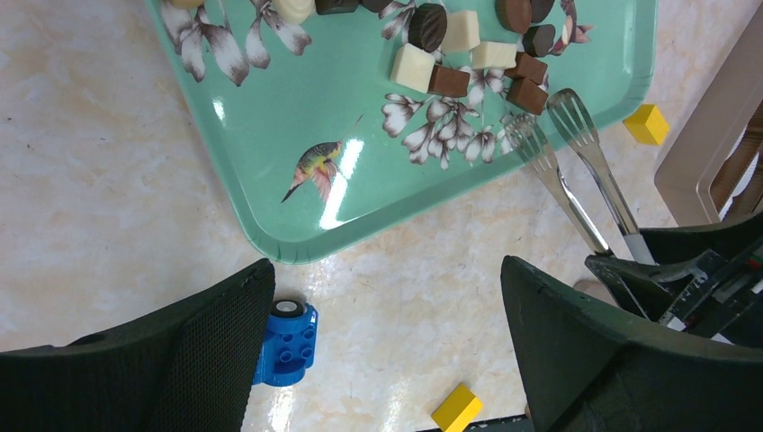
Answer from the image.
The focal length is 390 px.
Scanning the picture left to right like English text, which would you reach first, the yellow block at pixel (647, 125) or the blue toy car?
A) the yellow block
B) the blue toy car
B)
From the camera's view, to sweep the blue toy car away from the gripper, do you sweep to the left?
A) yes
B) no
A)
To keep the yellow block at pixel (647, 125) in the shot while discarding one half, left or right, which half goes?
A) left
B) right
A)
